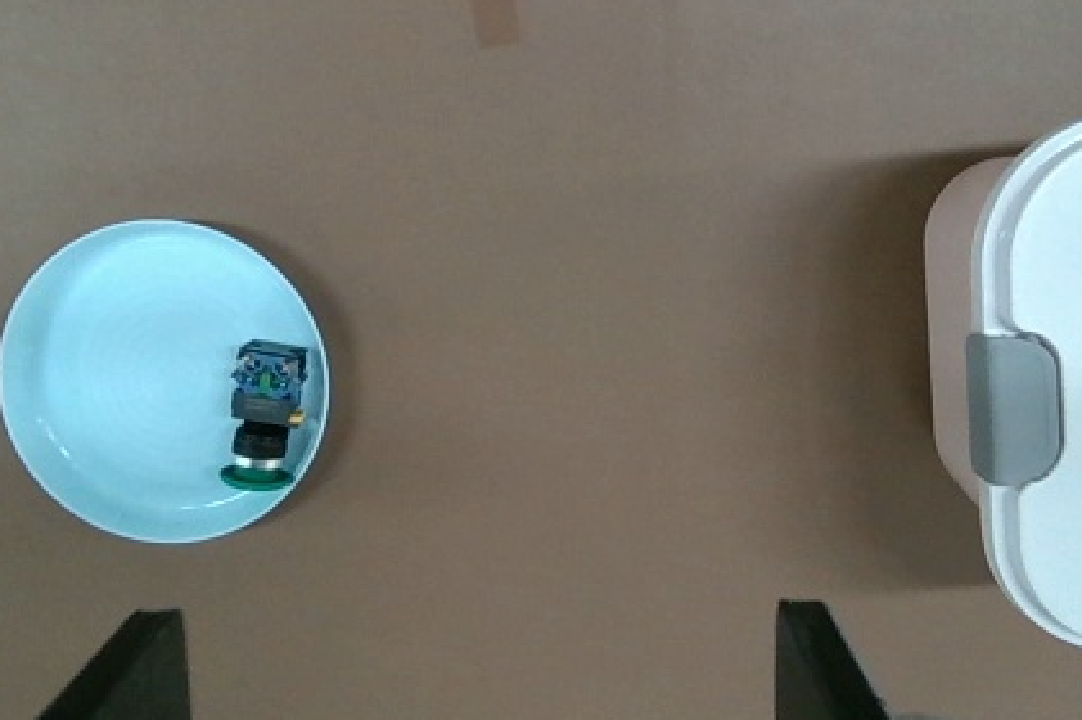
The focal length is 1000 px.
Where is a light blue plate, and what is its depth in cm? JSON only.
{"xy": [127, 325], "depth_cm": 56.4}
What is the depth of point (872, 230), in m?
0.563
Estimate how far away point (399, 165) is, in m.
0.557
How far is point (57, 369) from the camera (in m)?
0.563
